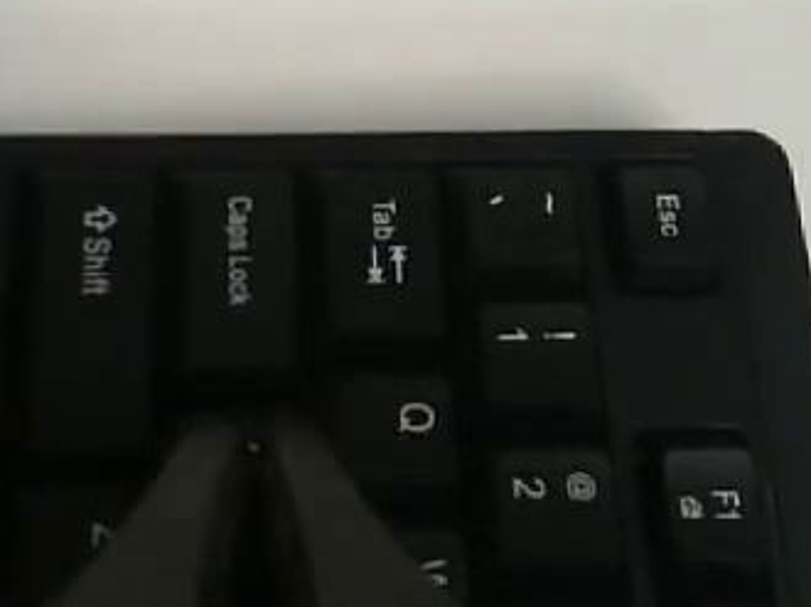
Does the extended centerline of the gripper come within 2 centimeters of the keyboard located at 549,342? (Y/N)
N
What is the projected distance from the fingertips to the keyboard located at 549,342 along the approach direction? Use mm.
I'd say 36 millimeters.
